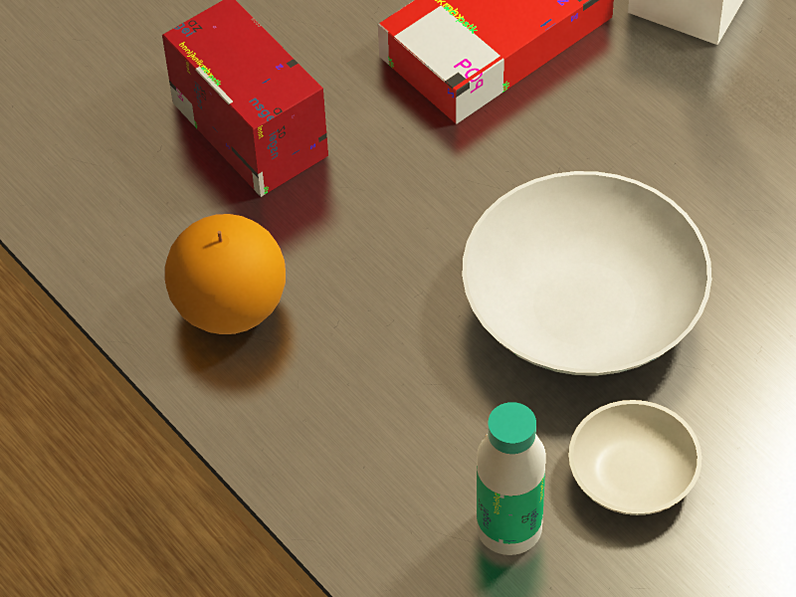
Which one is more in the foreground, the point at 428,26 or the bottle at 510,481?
The bottle at 510,481
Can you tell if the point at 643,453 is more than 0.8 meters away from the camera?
Yes
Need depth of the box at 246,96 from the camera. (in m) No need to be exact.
1.7 meters
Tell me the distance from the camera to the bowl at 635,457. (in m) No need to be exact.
1.6 meters
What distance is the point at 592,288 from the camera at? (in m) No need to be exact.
1.7 meters
